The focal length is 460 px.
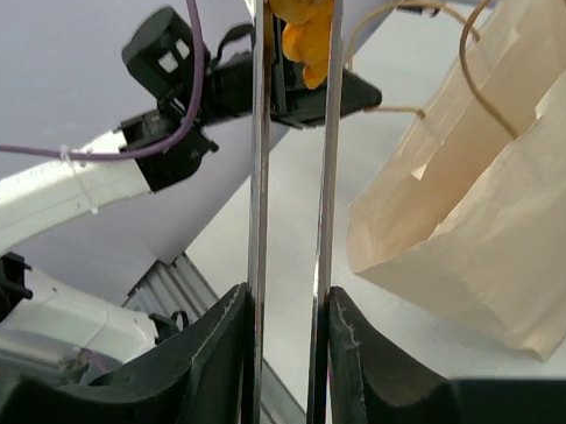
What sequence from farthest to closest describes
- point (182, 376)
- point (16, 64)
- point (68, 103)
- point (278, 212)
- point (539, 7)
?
1. point (278, 212)
2. point (68, 103)
3. point (16, 64)
4. point (539, 7)
5. point (182, 376)

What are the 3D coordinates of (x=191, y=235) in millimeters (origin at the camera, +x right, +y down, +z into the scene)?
(-193, 52, 980)

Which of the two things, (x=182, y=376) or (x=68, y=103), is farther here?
(x=68, y=103)

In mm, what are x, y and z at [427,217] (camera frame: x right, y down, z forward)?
(126, 5, 390)

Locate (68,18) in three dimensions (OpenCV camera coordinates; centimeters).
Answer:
(-31.9, -28.7, 71.3)

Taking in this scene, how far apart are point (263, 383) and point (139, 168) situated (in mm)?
382

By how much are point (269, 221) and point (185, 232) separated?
21.9cm

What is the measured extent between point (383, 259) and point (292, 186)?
1.727 feet

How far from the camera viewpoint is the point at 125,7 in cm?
75.0

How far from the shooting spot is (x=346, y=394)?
3.18 inches

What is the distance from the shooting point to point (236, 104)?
0.47 m

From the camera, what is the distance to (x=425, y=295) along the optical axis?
0.36 meters

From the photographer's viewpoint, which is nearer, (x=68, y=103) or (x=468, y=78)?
(x=468, y=78)

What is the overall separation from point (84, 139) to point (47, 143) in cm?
5.7

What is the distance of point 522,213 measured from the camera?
0.33m

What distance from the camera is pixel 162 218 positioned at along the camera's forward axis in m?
0.94

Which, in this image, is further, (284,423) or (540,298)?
(284,423)

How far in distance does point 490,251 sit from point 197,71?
0.30 meters

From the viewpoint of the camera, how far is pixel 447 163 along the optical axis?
0.39 meters

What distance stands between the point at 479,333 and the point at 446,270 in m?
0.26

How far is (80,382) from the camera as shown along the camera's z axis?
90.0cm

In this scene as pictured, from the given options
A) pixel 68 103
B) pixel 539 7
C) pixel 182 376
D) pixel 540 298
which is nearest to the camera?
pixel 182 376

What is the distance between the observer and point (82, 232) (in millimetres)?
856
